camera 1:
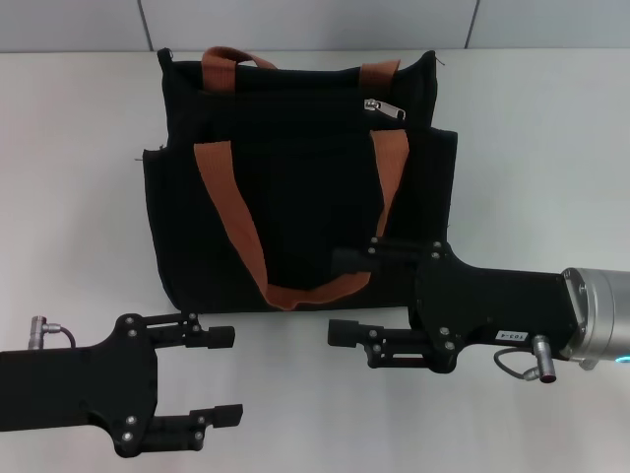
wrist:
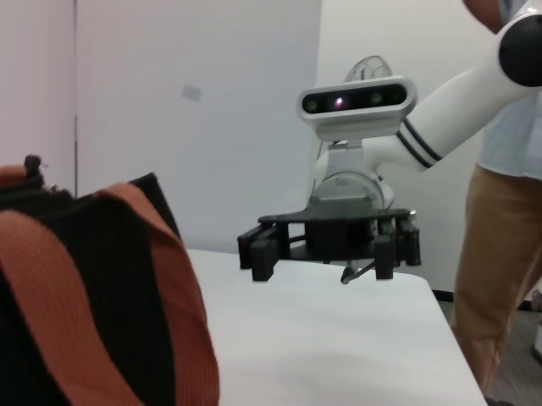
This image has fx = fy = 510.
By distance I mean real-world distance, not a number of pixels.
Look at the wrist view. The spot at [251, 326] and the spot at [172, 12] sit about 50.6 cm from each other.
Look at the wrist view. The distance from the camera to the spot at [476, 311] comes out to 128.1 cm.
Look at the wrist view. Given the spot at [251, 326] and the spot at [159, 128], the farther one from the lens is the spot at [159, 128].
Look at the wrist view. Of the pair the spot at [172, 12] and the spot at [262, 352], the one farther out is the spot at [172, 12].
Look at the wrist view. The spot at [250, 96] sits 81.5 cm from the camera.
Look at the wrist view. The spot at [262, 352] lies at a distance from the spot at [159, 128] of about 45.2 cm.
